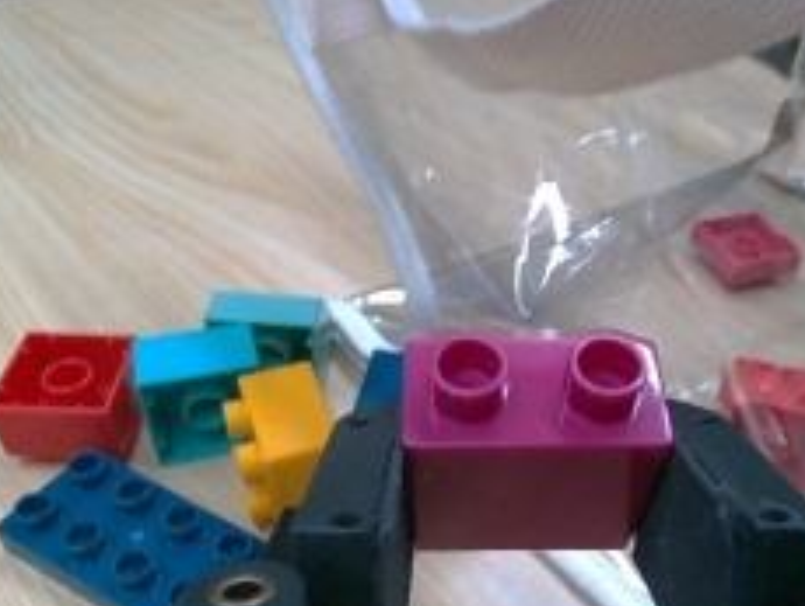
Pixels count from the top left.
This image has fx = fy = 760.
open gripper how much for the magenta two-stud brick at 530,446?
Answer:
3cm
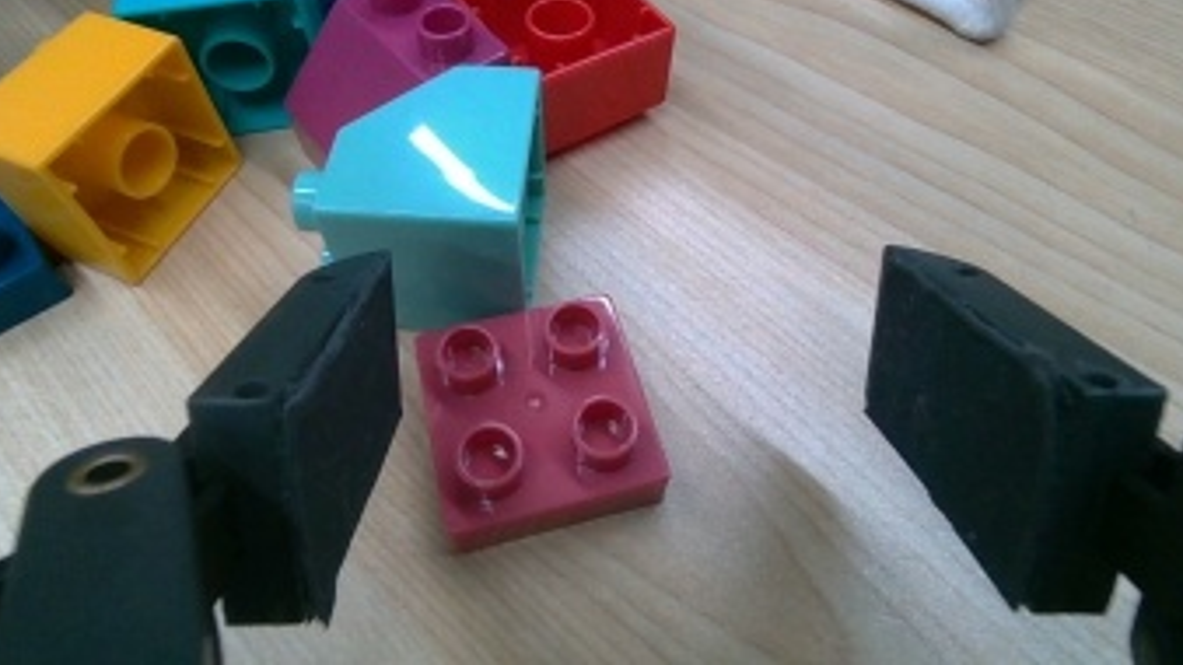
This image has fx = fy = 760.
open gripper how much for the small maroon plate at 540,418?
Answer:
3cm
